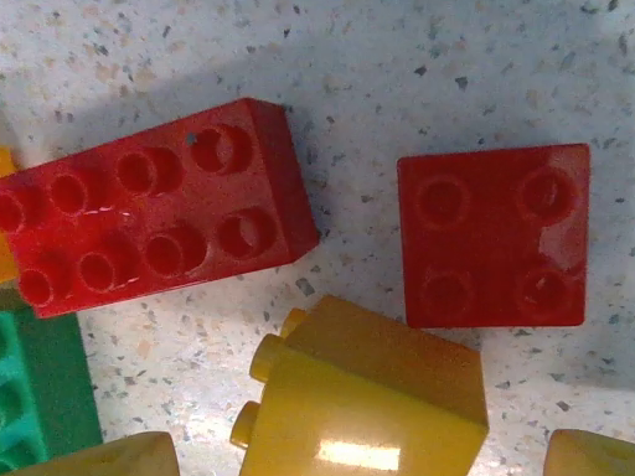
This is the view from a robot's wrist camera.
> Answer with one object name: which is farther from the gripper's fingertips, the yellow brick at [362, 433] or the red square brick at [496, 237]?
the red square brick
> Keeping the green brick at [10, 389] where it is, which way must the yellow brick at [362, 433] be moved to reach it, right or left?
left
> Considering only down and up in the image, which one brings the gripper closer to the longer red brick at [153, 202]?
up
> what move in the camera's directions, left/right, up/down and forward/back, gets the green brick at [10, 389] to where the longer red brick at [153, 202] is?
43 mm right, 42 mm up, 20 mm back
